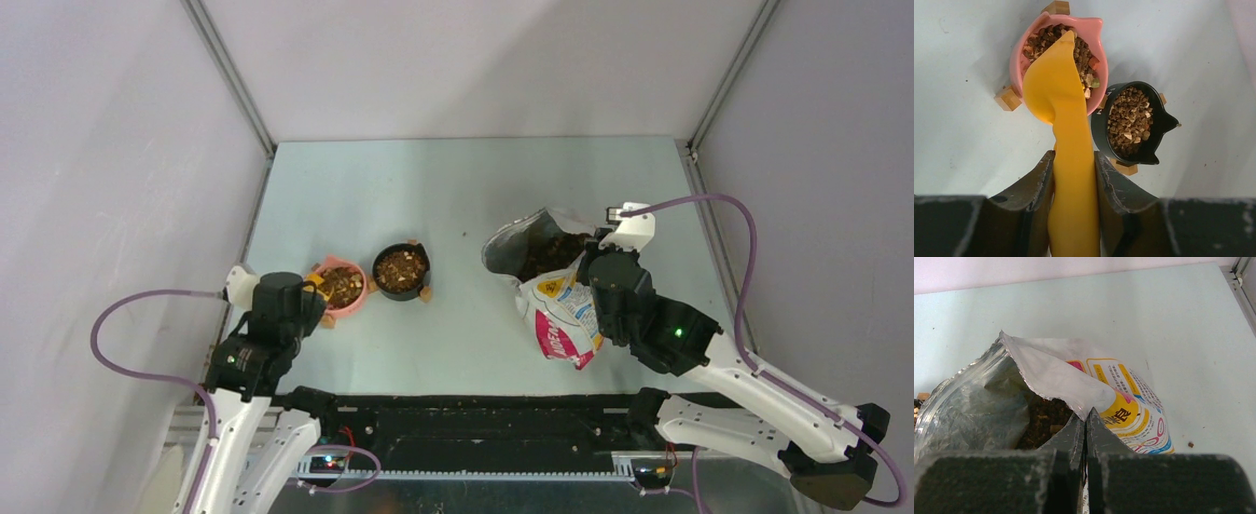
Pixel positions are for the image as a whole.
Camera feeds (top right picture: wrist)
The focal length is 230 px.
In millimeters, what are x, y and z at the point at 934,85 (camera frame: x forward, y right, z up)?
(248, -167, 47)

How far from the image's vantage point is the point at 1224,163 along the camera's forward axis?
634 mm

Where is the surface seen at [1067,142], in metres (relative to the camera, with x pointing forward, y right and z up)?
(0.133, -0.010, -0.008)

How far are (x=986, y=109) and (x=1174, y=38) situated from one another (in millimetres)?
391

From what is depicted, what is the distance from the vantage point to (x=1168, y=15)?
1.483ft

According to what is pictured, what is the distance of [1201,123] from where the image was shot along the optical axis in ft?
1.814

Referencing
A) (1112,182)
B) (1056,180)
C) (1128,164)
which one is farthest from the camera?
(1128,164)

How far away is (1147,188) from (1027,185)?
1.357ft

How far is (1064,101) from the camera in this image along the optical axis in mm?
152

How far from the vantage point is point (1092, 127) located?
0.349 meters

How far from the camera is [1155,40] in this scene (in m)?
0.438

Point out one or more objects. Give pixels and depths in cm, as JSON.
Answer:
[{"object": "pet food", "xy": [1085, 52], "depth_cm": 30.4}, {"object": "black bowl", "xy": [1098, 122], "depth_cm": 33.5}, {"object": "yellow scoop", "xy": [1057, 91], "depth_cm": 15.5}, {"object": "pink bowl", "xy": [1093, 22], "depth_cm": 27.2}]

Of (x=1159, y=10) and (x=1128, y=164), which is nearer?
(x=1128, y=164)

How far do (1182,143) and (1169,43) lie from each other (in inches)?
8.46

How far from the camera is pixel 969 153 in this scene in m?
0.275

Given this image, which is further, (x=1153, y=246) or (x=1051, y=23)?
(x=1051, y=23)

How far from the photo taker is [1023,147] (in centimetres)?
31.2

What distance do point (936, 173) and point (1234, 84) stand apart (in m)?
0.703
